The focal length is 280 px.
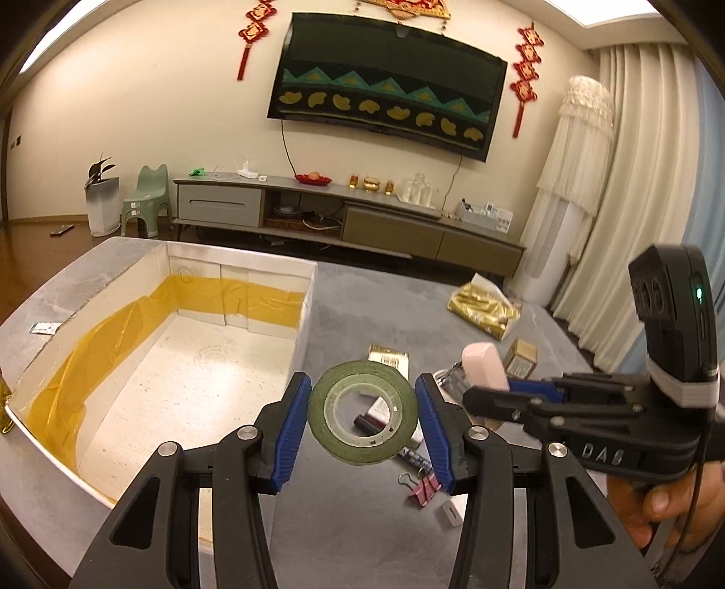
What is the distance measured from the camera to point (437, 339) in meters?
0.458

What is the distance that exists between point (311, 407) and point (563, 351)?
2.044 ft

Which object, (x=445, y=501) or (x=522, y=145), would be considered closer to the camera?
(x=445, y=501)

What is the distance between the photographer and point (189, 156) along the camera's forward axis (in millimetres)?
1504

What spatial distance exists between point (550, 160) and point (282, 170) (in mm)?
1793

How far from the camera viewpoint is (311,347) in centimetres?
38.1

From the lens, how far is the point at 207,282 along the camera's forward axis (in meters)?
0.334

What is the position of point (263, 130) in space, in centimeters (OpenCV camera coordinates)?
(-64.5, -115.9, 148.0)

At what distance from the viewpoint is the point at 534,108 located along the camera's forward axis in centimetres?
134.8

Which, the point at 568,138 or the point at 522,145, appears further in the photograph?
the point at 522,145

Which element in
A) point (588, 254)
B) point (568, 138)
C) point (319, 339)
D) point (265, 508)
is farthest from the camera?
point (588, 254)

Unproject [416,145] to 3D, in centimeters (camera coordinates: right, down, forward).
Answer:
(35.4, -105.5, 157.2)

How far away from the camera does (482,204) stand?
1.771 m

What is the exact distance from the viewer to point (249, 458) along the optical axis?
0.226 ft

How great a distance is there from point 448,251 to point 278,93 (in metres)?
1.445

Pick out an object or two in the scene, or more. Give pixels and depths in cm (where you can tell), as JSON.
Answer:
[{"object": "white foam box", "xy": [308, 290]}, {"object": "stapler", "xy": [485, 365], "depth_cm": 15.7}, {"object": "green tape roll", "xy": [363, 453], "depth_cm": 10.1}]

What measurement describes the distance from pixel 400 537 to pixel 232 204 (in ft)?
5.576

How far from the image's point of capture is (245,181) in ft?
4.603
